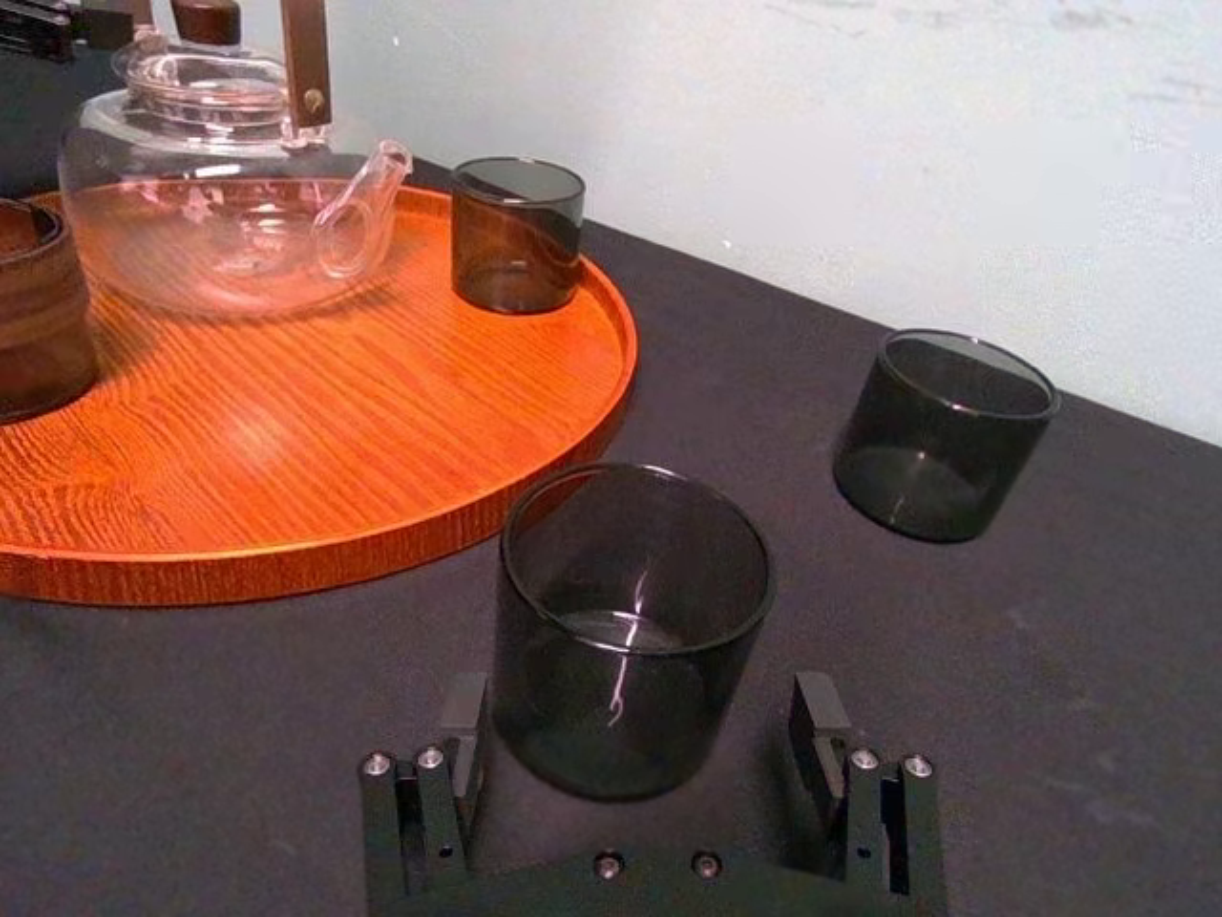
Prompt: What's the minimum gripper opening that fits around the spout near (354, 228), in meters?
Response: 0.028 m

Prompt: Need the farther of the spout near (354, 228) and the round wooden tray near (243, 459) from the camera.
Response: the spout

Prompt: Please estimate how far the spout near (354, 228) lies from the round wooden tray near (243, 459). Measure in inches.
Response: 4.8 in

